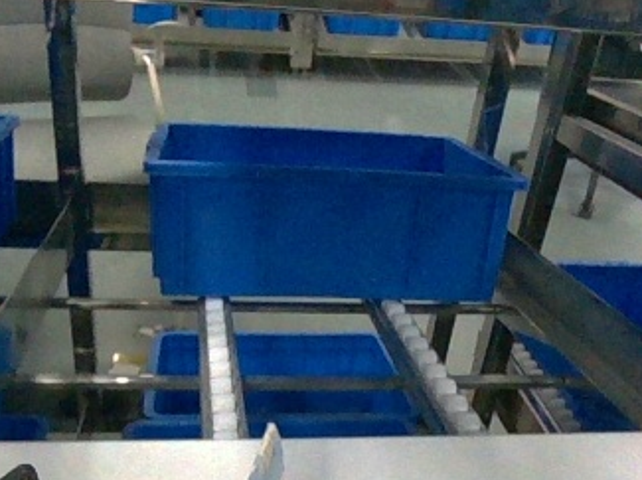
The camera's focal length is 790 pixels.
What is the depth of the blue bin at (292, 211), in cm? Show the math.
Real size ≈ 45.1 cm
Edge pixels: (154, 209), (509, 216)
Size in the image = sqrt((509 - 154)^2 + (216 - 209)^2) = 355 px
Depth = focal length * real size / size in the image = 790 * 45.1 / 355 = 100.4 cm
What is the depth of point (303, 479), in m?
0.559
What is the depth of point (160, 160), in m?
0.979
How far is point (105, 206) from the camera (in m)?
1.262
